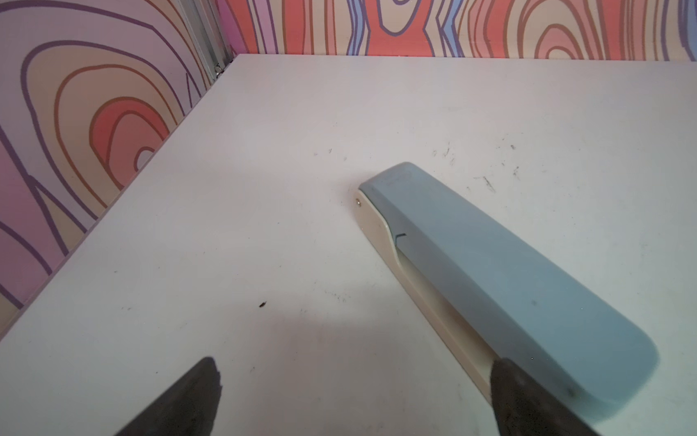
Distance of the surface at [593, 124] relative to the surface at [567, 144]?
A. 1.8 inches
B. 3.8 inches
A. 1.8 inches
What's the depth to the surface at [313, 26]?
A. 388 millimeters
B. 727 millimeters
A. 388 millimeters
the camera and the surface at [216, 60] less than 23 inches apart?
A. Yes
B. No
A. Yes
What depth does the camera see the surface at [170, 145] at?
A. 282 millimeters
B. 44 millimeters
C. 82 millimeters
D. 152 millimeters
A. 282 millimeters
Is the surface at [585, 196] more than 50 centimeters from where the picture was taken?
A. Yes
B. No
B. No
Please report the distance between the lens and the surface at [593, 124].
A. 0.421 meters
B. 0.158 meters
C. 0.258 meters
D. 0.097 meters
C. 0.258 meters
